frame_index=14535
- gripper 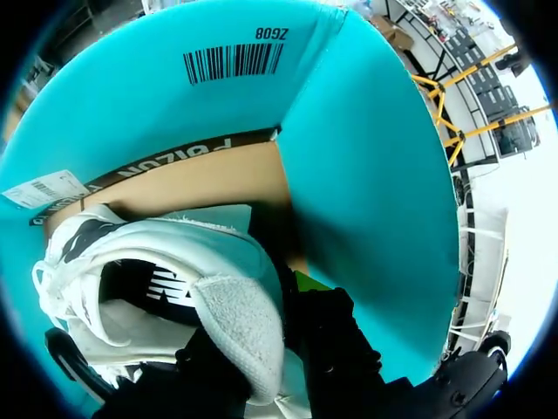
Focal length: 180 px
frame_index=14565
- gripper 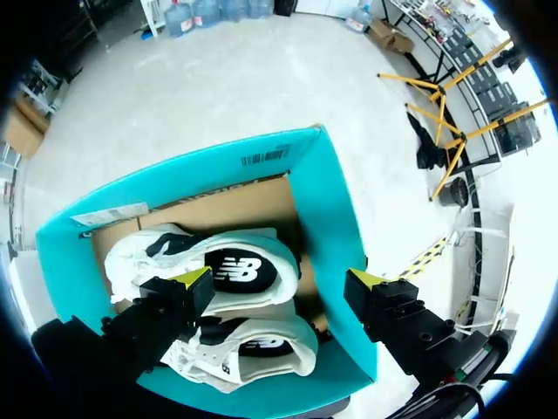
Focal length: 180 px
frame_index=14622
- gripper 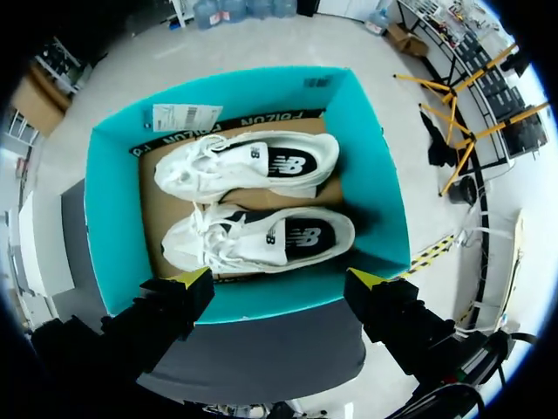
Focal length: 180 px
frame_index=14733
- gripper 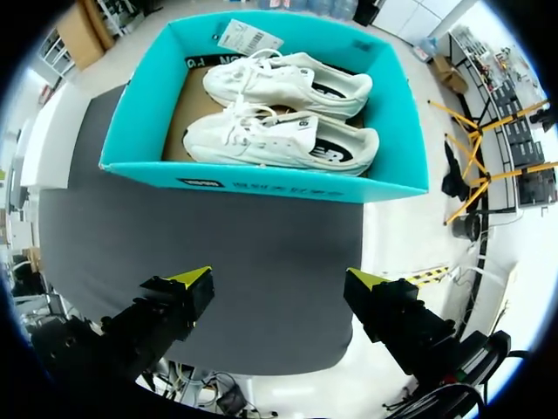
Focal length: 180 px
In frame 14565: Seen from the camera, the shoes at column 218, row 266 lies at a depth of 0.210 m.
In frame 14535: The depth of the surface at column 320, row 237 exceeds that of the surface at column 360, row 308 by 0.040 m.
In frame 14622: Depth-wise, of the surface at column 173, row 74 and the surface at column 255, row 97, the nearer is the surface at column 255, row 97.
